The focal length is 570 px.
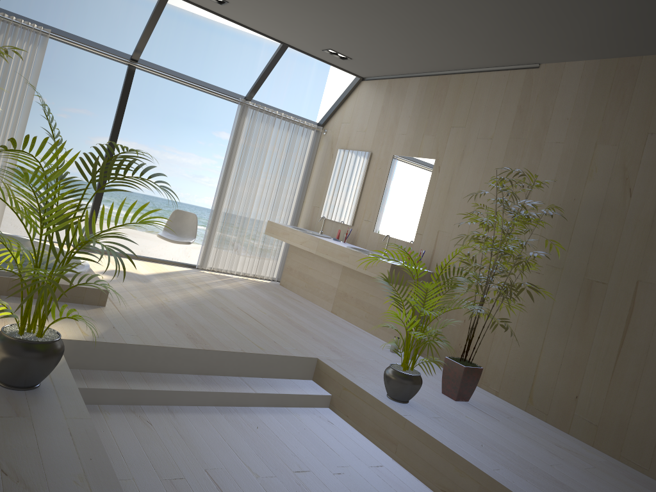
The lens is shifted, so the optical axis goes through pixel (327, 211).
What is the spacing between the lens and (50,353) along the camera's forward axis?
247 cm

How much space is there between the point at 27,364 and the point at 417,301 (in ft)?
7.34

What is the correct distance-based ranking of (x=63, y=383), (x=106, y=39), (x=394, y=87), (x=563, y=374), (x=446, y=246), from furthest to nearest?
(x=106, y=39) > (x=394, y=87) > (x=446, y=246) > (x=563, y=374) > (x=63, y=383)

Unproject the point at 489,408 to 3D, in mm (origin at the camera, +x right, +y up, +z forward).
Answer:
(1173, -1425, 4113)

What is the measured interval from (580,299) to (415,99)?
282 centimetres

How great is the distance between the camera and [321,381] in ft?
13.6

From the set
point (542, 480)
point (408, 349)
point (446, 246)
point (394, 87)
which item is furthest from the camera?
point (394, 87)

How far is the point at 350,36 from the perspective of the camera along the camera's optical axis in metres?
5.45

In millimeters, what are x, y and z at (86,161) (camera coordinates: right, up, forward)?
(-6594, 1390, 15505)

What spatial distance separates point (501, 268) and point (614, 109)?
4.78 ft

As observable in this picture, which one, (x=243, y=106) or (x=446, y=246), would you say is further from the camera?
(x=243, y=106)

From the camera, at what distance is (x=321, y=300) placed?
21.2 feet

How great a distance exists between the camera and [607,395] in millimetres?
3819

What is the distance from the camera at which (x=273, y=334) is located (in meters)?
4.61

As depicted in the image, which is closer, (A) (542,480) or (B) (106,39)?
(A) (542,480)

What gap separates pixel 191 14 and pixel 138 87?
2.61 m

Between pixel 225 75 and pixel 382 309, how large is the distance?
12.7 metres

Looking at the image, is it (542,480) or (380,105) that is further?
(380,105)

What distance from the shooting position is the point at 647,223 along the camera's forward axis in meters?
3.84

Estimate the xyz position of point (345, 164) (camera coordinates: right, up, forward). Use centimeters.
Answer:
(21, 57, 682)

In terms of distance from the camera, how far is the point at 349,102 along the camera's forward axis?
7068mm

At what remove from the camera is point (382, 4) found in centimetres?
444

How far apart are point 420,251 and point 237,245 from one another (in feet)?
8.25
